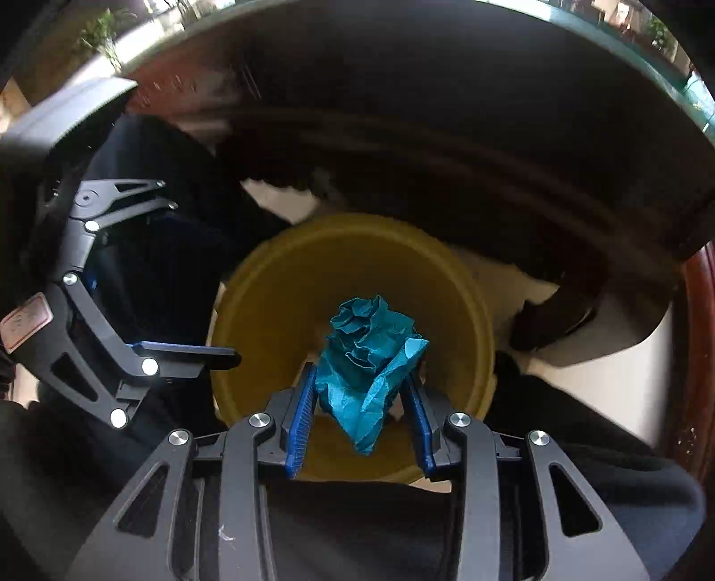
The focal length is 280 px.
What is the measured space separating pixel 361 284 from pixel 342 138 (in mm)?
219

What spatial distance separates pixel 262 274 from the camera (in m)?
0.297

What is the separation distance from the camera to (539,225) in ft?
0.649

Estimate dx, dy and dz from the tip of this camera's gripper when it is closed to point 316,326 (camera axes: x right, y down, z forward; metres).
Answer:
(-0.070, 0.009, 0.339)

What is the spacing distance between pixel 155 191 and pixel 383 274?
288mm

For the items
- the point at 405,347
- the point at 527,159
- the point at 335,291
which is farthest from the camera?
the point at 335,291

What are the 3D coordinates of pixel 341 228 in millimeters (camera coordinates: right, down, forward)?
(-17, -78, 293)

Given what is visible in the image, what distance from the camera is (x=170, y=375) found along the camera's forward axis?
0.098 meters

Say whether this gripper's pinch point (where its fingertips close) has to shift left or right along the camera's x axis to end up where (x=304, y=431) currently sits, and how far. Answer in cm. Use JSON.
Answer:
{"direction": "left", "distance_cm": 1.9}

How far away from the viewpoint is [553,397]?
27.6cm

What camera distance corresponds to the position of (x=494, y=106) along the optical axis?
0.460ft

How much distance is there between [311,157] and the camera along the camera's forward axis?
266 mm

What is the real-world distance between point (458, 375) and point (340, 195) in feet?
0.786

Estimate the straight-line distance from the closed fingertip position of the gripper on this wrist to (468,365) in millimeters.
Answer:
169

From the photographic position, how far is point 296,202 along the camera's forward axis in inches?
26.10

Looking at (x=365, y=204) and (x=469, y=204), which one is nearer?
(x=469, y=204)

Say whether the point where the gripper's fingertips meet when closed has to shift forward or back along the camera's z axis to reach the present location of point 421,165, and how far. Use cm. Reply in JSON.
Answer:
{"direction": "forward", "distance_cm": 8.8}

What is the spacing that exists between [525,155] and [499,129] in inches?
1.13

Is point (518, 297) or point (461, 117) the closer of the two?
point (461, 117)

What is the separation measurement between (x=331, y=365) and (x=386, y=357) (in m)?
0.023

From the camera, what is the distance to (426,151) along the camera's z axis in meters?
0.203

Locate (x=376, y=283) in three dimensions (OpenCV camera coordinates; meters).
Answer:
(0.029, -0.024, 0.394)

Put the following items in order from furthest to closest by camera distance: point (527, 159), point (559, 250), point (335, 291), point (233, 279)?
point (335, 291), point (233, 279), point (559, 250), point (527, 159)

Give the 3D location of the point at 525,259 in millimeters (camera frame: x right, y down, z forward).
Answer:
(169, -41, 234)

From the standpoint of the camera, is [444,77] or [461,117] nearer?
[444,77]

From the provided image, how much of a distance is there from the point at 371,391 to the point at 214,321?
0.777 feet

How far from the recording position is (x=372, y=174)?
9.88 inches
